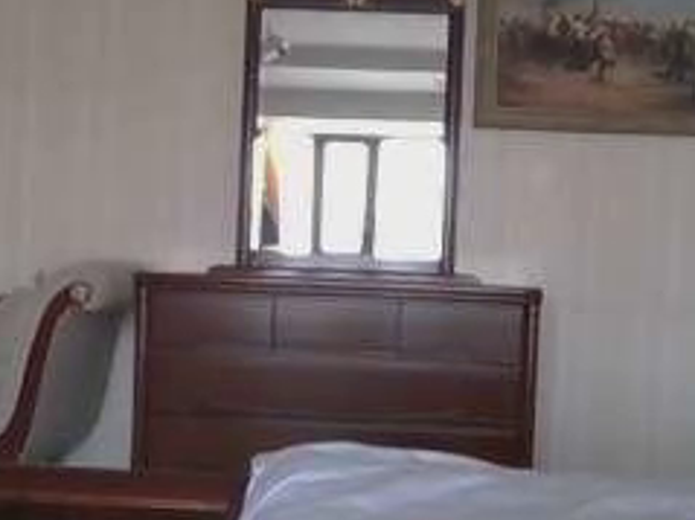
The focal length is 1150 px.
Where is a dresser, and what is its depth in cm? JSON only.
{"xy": [254, 361], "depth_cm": 329.4}
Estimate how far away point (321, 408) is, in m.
3.296
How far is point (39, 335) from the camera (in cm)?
302.5
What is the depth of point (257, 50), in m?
3.676
